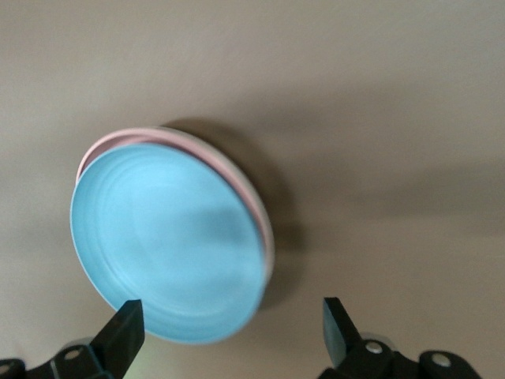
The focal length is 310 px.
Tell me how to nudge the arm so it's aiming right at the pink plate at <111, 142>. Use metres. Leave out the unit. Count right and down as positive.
(-0.107, -0.089)
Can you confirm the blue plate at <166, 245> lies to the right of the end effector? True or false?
false
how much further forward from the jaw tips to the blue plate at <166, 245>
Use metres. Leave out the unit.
0.126
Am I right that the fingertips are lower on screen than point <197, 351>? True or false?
false
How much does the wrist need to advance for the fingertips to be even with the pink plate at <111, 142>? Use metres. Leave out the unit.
0.102
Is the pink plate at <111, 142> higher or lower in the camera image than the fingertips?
higher
